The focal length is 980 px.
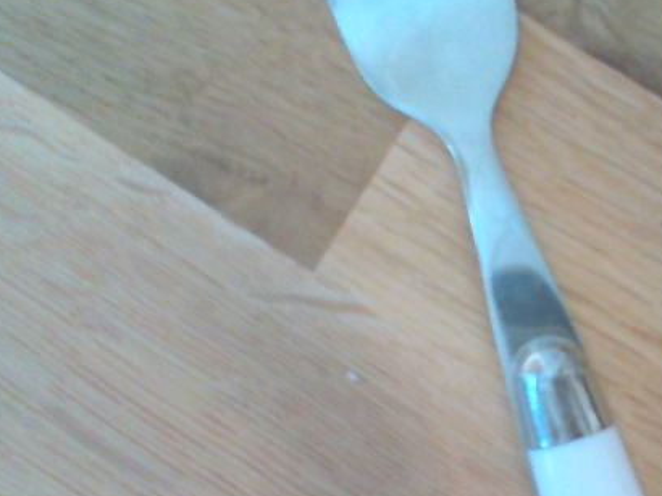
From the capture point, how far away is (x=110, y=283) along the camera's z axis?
15.3cm

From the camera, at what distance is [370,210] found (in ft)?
0.483

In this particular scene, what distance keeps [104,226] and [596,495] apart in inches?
3.26

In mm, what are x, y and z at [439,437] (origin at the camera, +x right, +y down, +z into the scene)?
(16, 28, 145)

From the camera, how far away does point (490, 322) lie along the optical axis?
14.4cm

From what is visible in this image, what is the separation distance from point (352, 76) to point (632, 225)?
0.154ft

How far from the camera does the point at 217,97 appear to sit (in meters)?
0.151

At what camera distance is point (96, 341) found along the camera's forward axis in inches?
6.05

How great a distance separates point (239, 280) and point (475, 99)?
0.147ft

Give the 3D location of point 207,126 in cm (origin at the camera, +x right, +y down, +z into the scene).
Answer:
(-1.9, -1.8, 15.1)

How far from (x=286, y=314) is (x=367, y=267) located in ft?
0.047

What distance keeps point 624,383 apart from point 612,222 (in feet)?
0.078

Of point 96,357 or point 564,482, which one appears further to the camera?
point 96,357

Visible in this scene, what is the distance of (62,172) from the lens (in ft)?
0.507

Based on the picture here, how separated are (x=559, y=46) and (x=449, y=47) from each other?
0.053 ft

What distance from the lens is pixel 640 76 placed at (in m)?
0.141

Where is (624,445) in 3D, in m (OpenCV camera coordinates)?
(0.042, 0.028, 0.137)

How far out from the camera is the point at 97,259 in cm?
15.4

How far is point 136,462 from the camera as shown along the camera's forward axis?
0.152 m
